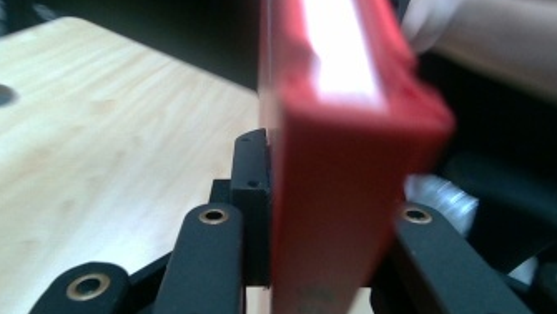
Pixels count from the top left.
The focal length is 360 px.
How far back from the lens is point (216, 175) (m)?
0.42
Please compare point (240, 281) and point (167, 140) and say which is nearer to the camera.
point (240, 281)
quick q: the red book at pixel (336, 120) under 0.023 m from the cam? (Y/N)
N
